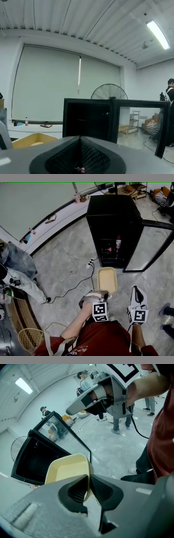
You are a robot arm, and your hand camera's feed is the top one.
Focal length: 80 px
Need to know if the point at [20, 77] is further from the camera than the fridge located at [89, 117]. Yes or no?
Yes.
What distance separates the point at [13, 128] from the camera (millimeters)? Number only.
1186
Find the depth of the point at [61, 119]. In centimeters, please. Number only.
191.3
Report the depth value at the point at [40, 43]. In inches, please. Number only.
74.7
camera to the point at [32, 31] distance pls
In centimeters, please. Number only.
164.4
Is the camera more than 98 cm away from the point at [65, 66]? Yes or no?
Yes.
